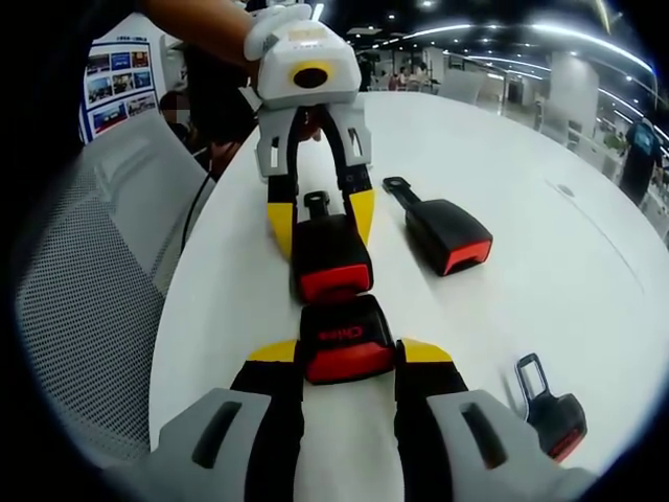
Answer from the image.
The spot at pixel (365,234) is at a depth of 18.0 cm.
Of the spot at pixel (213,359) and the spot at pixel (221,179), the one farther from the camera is the spot at pixel (221,179).
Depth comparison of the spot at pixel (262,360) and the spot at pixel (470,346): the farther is the spot at pixel (470,346).
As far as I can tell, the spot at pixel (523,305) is 12.6 cm from the camera.
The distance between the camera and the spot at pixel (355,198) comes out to 17.3 cm.
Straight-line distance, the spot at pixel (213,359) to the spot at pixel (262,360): 7.2 cm.
